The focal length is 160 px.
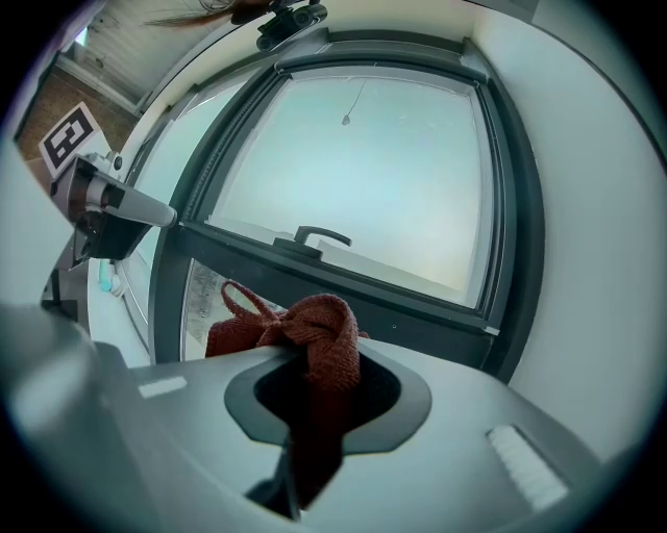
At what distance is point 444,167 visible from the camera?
1.014 ft

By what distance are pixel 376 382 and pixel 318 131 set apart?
0.564m

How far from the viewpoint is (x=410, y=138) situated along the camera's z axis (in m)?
0.335

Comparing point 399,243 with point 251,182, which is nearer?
point 399,243

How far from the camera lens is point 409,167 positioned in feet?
1.079

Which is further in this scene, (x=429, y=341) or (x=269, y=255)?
(x=269, y=255)

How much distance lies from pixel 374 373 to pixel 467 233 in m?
0.374

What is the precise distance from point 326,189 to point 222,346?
0.369m

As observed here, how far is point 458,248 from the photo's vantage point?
0.288 meters

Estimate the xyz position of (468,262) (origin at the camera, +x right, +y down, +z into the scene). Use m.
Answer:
(0.293, 0.005, 0.278)

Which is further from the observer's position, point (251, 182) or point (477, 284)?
point (251, 182)

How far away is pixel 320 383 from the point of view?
0.063m

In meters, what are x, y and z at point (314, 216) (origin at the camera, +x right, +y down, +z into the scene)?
(-0.044, -0.106, 0.366)

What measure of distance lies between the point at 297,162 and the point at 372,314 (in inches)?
16.86

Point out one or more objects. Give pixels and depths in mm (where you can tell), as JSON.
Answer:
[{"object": "bunched red cloth", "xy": [312, 323], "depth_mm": 77}, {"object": "window glass", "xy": [354, 176]}]

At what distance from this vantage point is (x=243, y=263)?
318 mm

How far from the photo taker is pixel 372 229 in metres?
0.333

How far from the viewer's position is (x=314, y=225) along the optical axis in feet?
1.190
